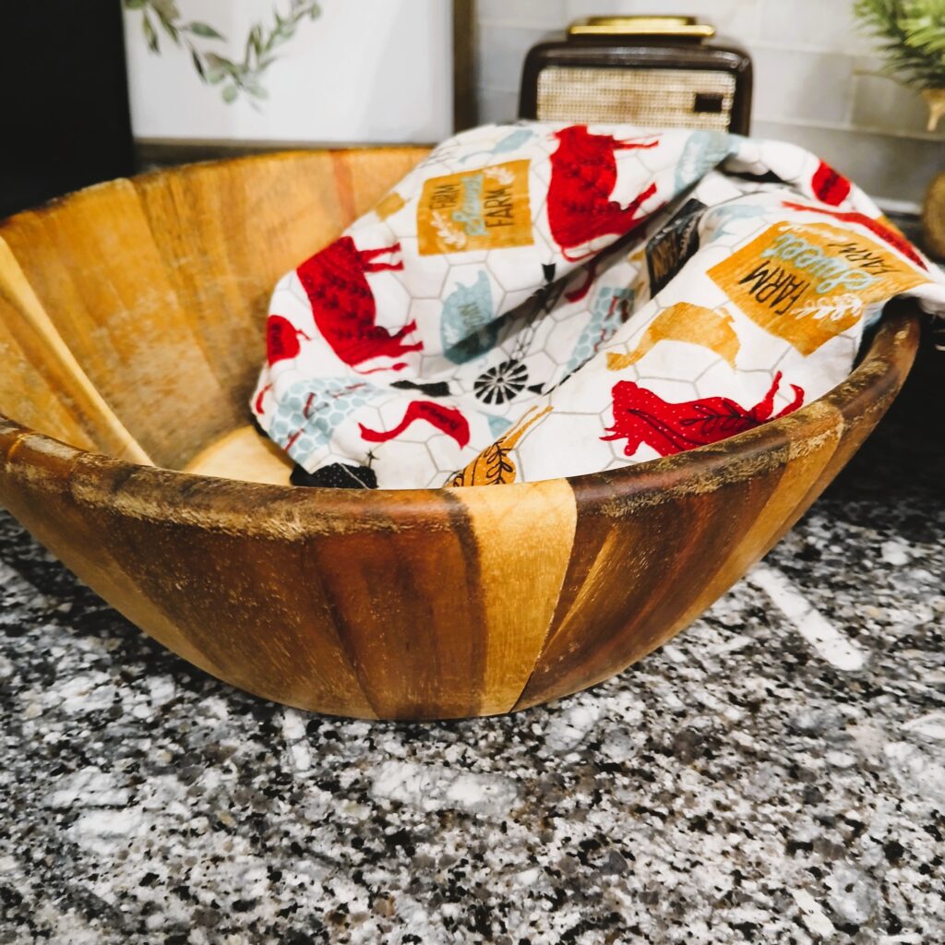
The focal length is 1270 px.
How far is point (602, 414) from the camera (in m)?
0.493
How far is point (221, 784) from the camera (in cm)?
47.1
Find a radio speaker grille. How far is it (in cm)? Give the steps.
Position in the image: (637, 96)
Edges: (539, 92), (732, 101)
Size in the image = √((732 - 539)² + (101 - 92)²) = 193 px
True size ≈ 10.8 cm
Depth = focal length · true size / size in the image = 1270 · 10.8 / 193 = 71.1 cm
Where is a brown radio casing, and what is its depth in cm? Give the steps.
Position in the image: (638, 78)
Edges: (522, 75), (749, 82)
Size in the image = √((749 - 522)² + (82 - 75)²) = 227 px
True size ≈ 12.7 cm
Depth = focal length · true size / size in the image = 1270 · 12.7 / 227 = 71.1 cm
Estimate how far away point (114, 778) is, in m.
0.474
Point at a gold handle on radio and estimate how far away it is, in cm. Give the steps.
Position in the image: (641, 28)
Edges: (569, 26), (713, 28)
Size in the image = √((713 - 569)² + (28 - 26)²) = 144 px
True size ≈ 8.1 cm
Depth = focal length · true size / size in the image = 1270 · 8.1 / 144 = 71.4 cm
